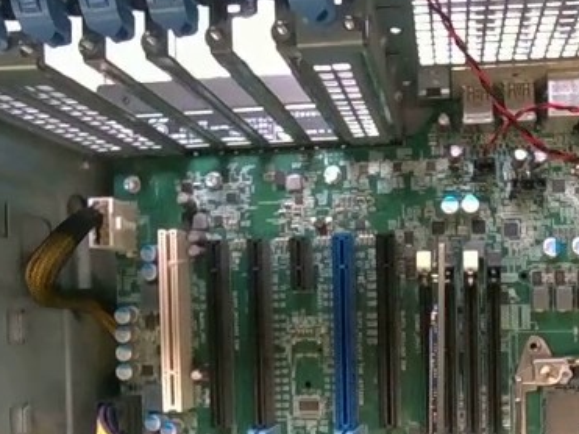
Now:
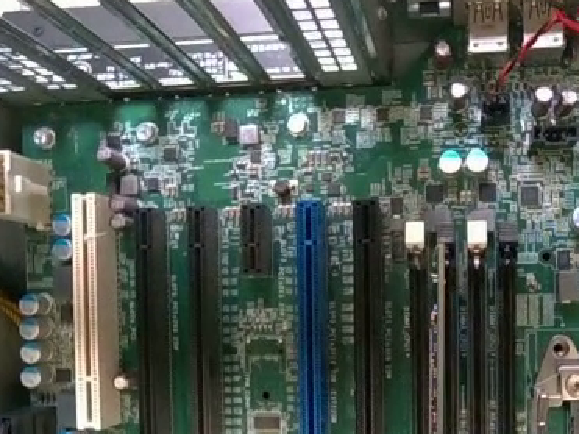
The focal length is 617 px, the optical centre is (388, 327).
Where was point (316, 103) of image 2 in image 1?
[345, 158]
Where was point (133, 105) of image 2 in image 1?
[201, 158]
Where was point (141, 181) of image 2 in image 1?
[208, 218]
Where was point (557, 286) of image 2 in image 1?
[532, 298]
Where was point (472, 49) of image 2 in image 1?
[465, 120]
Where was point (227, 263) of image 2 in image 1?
[276, 281]
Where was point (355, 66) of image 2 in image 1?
[377, 132]
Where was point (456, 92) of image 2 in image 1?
[454, 152]
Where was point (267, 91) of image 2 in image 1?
[307, 148]
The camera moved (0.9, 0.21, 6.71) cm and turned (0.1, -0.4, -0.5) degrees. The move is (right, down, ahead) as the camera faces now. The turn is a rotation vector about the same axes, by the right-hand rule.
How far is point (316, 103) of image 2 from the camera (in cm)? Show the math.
Same point in image 1: (345, 158)
Lens distortion: small
With the camera's turn undone = (345, 158) rotated by (-0.1, 0.4, 0.5) degrees = (351, 159)
Parallax in y = 159 - 103 = 56 px
Pixels from centre = 159 - 327 = -168 px
Depth = (focal length * move down - pixels from centre * move ahead) / parallax = (617 * 0.21 - (-168) * 6.71) / 56 = (129.57 - (-1127.28)) / 56 = 1256.85 / 56 = 22.4 cm
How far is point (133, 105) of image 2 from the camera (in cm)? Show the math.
Same point in image 1: (201, 158)
Lens distortion: small
With the camera's turn undone = (201, 158) rotated by (-0.1, 0.4, 0.5) degrees = (207, 158)
Parallax in x = 207 - 133 = 74 px
Pixels from centre = 207 - 388 = -181 px
Depth = (focal length * move right - pixels from centre * move ahead) / parallax = (617 * 0.9 - (-181) * 6.71) / 74 = (555.3 - (-1214.51)) / 74 = 1769.81 / 74 = 23.9 cm
